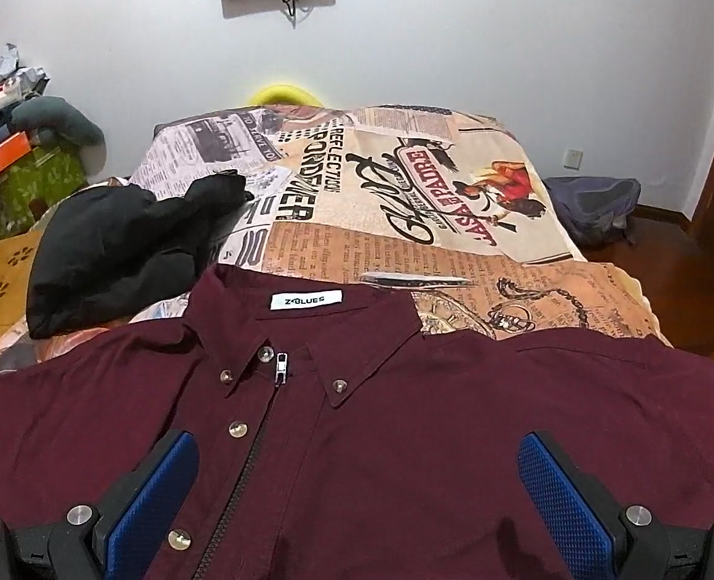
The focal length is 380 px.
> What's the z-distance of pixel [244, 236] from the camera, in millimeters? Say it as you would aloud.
four hundred nine millimetres
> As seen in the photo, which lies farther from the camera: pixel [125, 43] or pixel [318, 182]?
pixel [125, 43]
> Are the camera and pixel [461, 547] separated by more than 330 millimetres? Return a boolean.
false
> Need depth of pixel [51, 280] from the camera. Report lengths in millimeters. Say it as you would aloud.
three hundred thirteen millimetres
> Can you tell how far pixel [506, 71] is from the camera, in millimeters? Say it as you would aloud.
one thousand two hundred fifty-eight millimetres
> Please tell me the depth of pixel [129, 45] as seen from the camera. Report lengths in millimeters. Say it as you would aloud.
one thousand one hundred thirty-one millimetres
